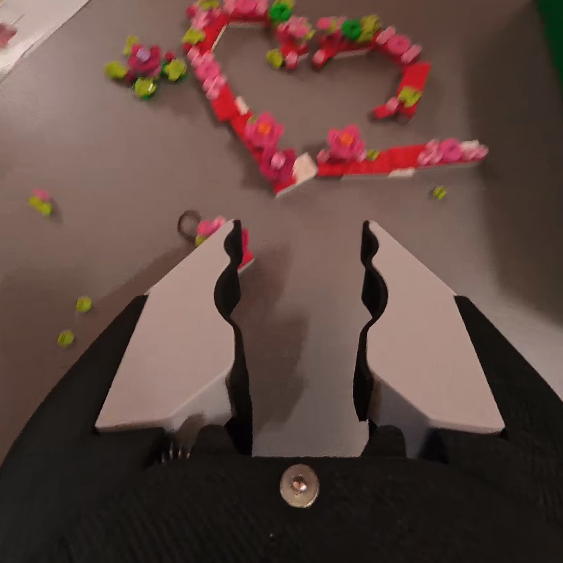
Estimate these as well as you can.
1. Depth order question: does the spot at pixel [419, 32] come after the straight strip at pixel [400, 158] going away from the camera? (Y/N)
Y.
2. Depth order question: does the spot at pixel [261, 525] come after the spot at pixel [423, 61] going away from the camera? (Y/N)
N.
3. Depth order question: does the spot at pixel [291, 35] come after the spot at pixel [68, 417] going away from the camera? (Y/N)
Y.
4. please estimate depth for the spot at pixel [214, 18]
Answer in metres.
About 0.237 meters.
